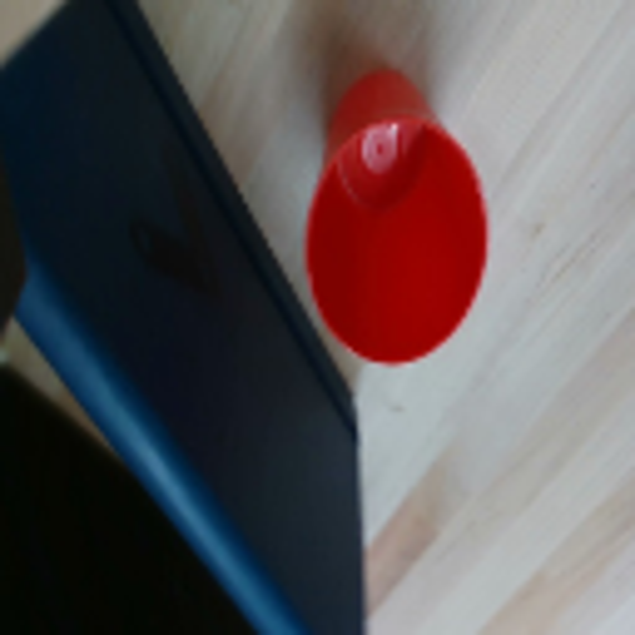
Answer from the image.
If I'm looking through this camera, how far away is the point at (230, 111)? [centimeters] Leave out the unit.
30.2
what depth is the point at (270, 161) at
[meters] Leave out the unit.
0.310
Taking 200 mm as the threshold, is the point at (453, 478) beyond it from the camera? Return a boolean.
true
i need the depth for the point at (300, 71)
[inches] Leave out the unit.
11.6
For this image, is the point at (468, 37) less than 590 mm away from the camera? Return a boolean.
true
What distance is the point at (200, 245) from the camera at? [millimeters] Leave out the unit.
247
